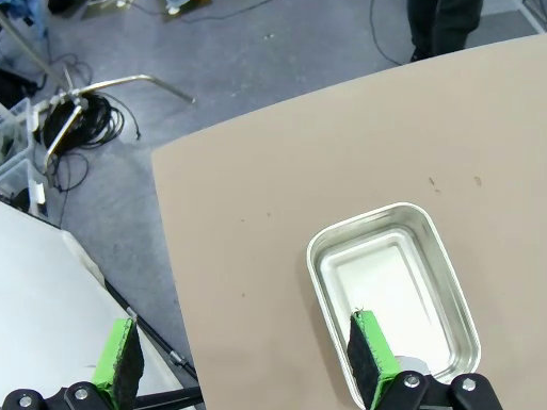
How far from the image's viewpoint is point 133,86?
172.3 centimetres

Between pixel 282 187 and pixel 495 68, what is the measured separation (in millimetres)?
346

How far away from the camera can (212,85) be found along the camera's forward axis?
163.9 cm

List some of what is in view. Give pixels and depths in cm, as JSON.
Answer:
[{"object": "grey floor", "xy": [277, 44], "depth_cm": 165.6}]

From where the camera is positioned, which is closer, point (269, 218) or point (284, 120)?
point (269, 218)

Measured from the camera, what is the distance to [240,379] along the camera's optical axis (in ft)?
1.238

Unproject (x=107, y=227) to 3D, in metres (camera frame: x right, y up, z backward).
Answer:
(-0.684, -0.088, -1.492)

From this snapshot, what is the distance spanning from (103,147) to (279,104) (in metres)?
1.396

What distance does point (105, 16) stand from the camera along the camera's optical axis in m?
1.966

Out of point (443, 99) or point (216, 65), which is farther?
point (216, 65)

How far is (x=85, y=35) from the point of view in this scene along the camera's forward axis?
194.0cm

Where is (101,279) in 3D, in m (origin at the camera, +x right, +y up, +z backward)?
(-0.672, -0.289, -1.395)

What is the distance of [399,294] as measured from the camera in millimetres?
381

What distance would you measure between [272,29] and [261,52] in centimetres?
15.1

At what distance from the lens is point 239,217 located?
17.40 inches

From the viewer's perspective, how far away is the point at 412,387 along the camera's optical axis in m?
0.092

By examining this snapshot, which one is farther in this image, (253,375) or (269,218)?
(269,218)

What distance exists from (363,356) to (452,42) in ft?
4.088
